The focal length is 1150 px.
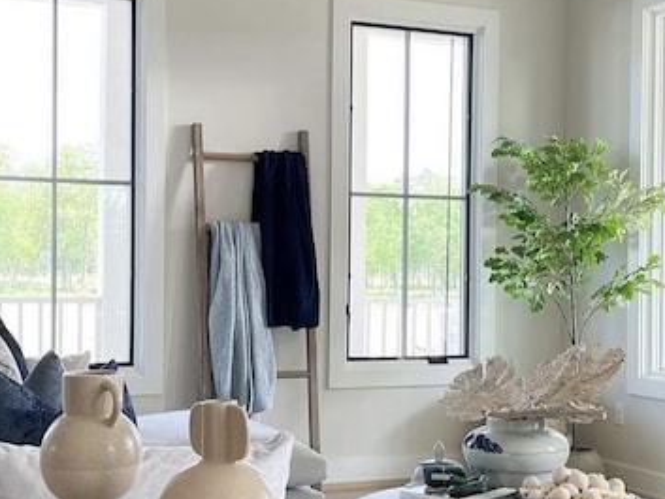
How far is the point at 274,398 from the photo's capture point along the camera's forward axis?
5.60 metres

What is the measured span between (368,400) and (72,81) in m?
2.11

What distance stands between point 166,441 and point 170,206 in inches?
72.5

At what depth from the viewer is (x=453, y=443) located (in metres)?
5.99

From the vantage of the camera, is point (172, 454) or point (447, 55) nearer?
point (172, 454)

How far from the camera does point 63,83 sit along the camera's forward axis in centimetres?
540

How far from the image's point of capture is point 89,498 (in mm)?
1753

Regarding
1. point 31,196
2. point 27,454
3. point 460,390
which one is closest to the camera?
point 27,454

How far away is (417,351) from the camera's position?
6046 millimetres

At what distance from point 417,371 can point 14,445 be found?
3.90m

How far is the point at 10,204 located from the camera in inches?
209

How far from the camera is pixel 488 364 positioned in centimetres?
340

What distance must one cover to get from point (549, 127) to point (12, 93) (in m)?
2.79

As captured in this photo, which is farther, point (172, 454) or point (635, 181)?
point (635, 181)

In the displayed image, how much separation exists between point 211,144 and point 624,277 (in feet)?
6.95

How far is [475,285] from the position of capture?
20.0ft

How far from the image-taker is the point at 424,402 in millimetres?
5953

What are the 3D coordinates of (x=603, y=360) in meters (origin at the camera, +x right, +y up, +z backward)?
(0.78, -0.32, -3.26)

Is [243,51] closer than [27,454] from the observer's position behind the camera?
No

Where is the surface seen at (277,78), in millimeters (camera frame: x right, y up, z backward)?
(-265, 836, -5666)

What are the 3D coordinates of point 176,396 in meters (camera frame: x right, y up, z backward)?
(-0.74, -0.69, -5.47)

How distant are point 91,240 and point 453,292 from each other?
75.6 inches

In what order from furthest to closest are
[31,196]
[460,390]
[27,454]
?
[31,196]
[460,390]
[27,454]
